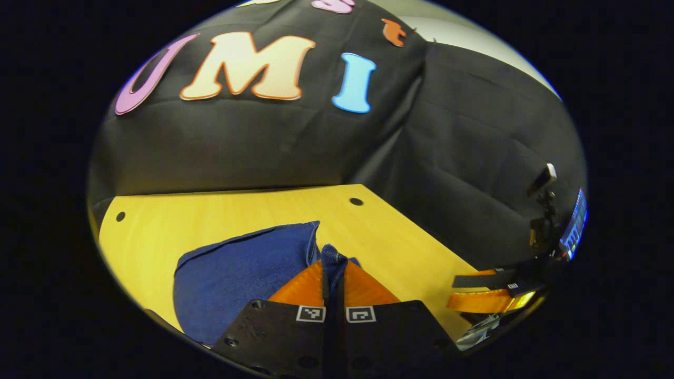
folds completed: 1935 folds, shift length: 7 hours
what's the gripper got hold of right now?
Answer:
dark blue fabric
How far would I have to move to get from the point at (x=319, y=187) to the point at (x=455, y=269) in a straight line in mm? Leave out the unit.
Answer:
549
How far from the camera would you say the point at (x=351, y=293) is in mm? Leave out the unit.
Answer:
87
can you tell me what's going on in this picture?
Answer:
a fisheye view shows a gripper with orange fingers pinching some navy cloth on a light wood table, with colorful letters on a black backdrop behind it.
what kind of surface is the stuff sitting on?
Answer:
it's on a light, yellowish wooden tabletop.
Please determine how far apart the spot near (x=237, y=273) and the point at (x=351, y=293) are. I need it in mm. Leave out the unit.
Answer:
225
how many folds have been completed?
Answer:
1935 folds have been completed.
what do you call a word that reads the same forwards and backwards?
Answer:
it's called a palindrome.
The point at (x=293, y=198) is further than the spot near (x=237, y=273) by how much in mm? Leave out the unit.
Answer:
290
